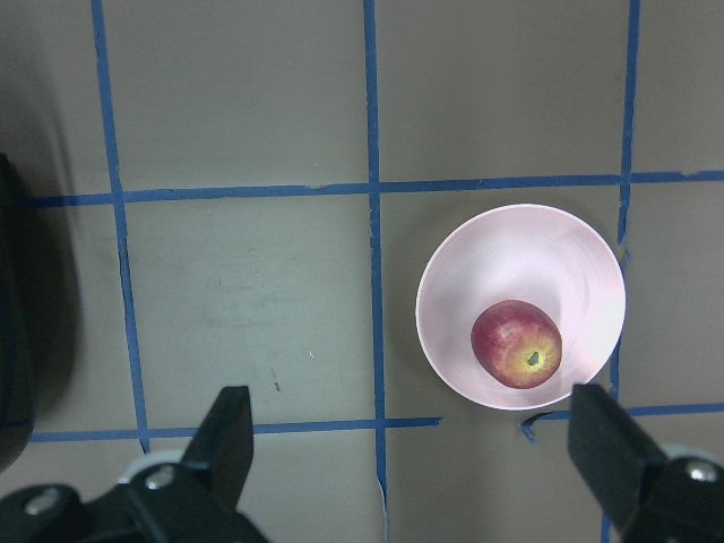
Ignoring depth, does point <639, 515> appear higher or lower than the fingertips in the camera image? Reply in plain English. Point <639, 515> is lower in the camera image.
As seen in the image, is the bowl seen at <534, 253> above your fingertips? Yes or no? Yes.
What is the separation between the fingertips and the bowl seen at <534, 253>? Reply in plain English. Straight-line range from the fingertips to the bowl seen at <534, 253>: 15.0 inches.
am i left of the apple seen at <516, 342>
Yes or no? yes
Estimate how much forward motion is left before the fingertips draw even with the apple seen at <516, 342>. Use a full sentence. The along-axis distance from the fingertips to the apple seen at <516, 342> works out to 11.1 inches.
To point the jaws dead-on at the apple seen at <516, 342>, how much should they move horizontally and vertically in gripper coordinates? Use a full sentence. The in-plane displacement from the gripper axis to the apple seen at <516, 342> amounts to 4.2 inches to the right and 3.2 inches down.
